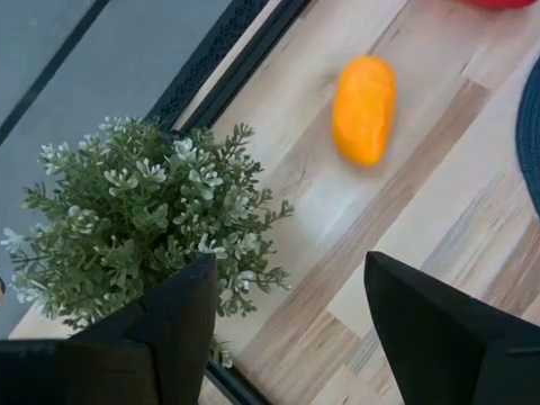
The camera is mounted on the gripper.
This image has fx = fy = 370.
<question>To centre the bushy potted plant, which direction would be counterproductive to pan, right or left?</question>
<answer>right</answer>
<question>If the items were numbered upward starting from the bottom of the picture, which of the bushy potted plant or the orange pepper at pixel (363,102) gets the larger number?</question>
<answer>the orange pepper</answer>
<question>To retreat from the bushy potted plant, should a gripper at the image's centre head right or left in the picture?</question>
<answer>right</answer>
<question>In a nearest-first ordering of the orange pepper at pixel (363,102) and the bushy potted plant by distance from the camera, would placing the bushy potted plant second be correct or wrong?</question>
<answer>wrong</answer>
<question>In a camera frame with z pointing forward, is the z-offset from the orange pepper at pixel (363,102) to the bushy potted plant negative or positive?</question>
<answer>negative</answer>
